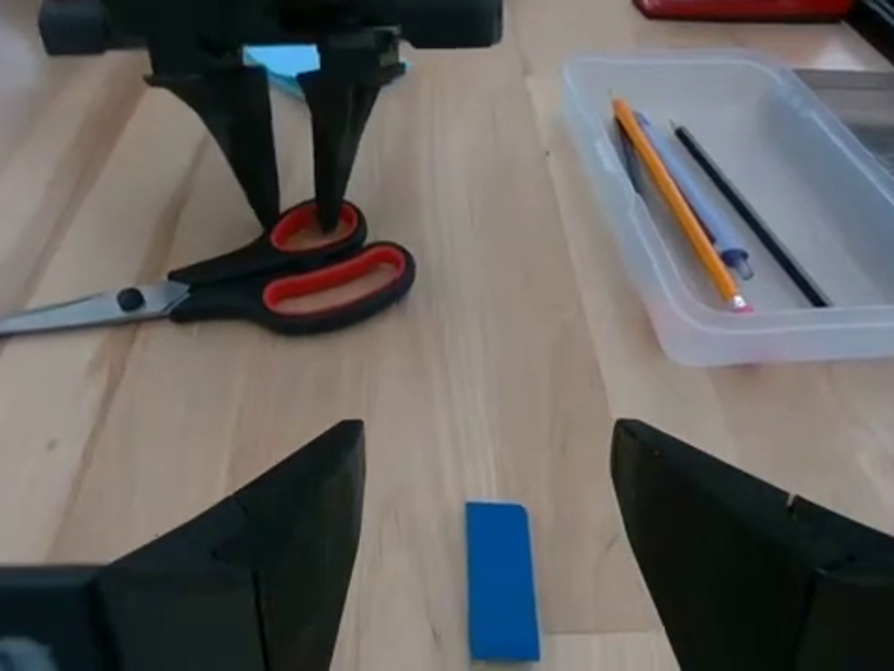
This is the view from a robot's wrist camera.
To drag the small blue eraser at (503, 606) away from the scissors at (243, 286), should I pull it rightward in the picture?
Yes.
If the camera were focused on the dark pencil at (684, 136), would switching to the small blue eraser at (503, 606) mean focusing farther away?
No.
Looking from the camera, should the label 'the dark pencil at (684, 136) is on the right of the scissors at (243, 286)' be rejected?
No.
Shove the small blue eraser at (503, 606) away from the dark pencil at (684, 136): does it go right or left in this picture?
Left.
Treating the picture as a map oriented with north at the top, which is further south: the scissors at (243, 286) or the dark pencil at (684, 136)?
The scissors.
